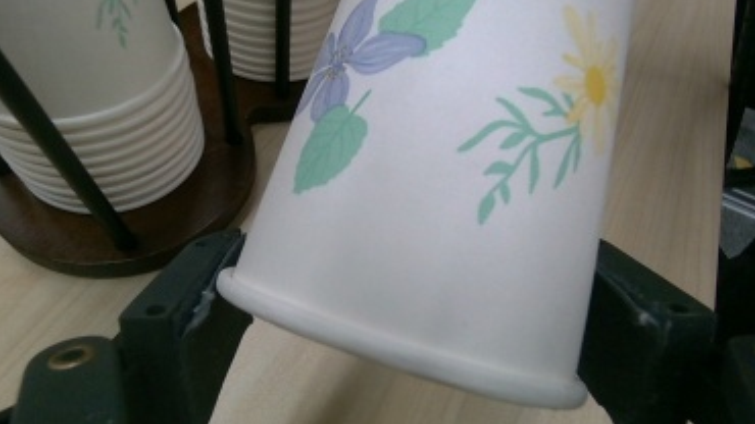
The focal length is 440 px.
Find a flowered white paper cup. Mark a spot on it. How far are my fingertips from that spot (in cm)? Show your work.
Where the fingertips would meet: at (389, 258), depth ≈ 11.4 cm
Flowered white paper cup: at (419, 257), depth ≈ 5.1 cm
Ahead = object depth − fingertip depth = 5.1 − 11.4 = -6.3 cm
Right of the fingertips ≈ -0.2 cm
Down from the fingertips ≈ -0.4 cm
Straight-line distance = √(ahead² + right² + down²) = √((-6.3)² + (-0.2)² + (-0.4)²) = 6.3 cm
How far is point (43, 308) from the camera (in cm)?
15.8
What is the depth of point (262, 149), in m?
0.212
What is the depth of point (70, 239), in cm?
16.3
